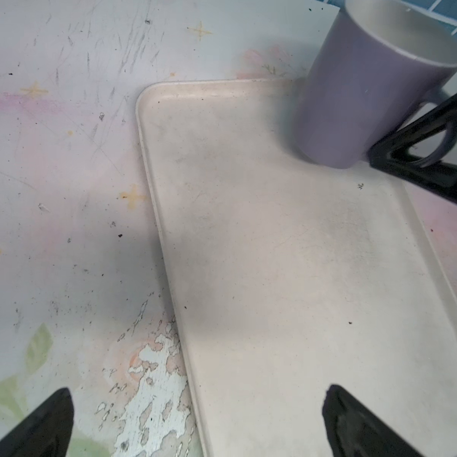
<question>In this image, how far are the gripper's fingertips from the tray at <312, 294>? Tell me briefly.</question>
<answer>6.9 inches away.</answer>
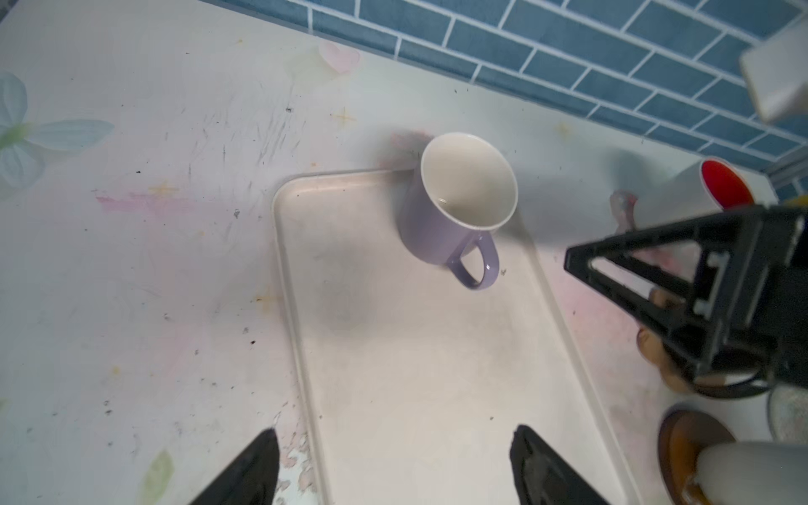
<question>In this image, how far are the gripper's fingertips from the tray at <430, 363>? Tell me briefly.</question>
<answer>6.8 inches away.</answer>
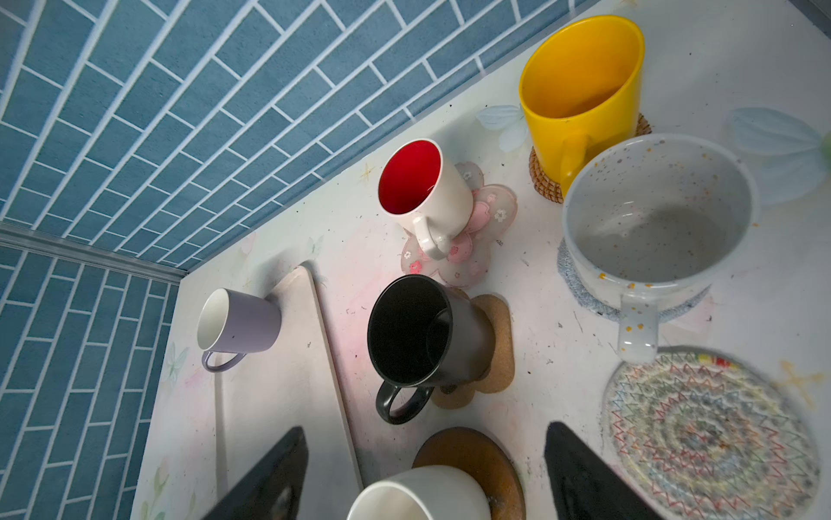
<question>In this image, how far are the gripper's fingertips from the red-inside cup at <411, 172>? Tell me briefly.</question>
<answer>11.6 inches away.</answer>
